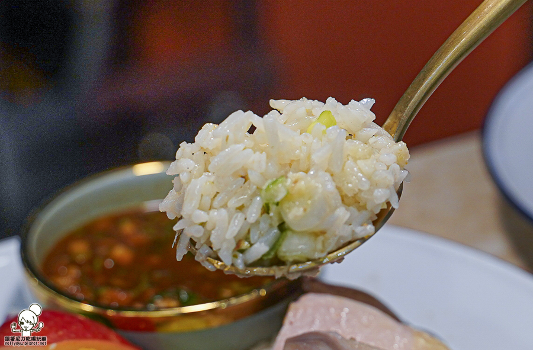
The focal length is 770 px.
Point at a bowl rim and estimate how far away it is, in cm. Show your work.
Position in the image: (121, 311)
Edges: (21, 235), (272, 304)
Size in the image = sqrt((272 - 21)^2 + (304 - 235)^2) = 260 px
True size ≈ 8.1 cm
Distance = focal length * true size / size in the image = 770 * 8.1 / 260 = 24.0 cm
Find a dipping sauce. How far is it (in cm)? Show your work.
Position in the image: (135, 265)
Edges: (48, 253), (270, 281)
Size in the image = sqrt((270 - 48)^2 + (281 - 253)^2) = 224 px
True size ≈ 8.1 cm
Distance = focal length * true size / size in the image = 770 * 8.1 / 224 = 27.8 cm
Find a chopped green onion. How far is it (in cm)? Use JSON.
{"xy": [277, 242], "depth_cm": 19.0}
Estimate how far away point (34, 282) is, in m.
0.25
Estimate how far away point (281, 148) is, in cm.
18.6
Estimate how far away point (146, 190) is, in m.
0.30
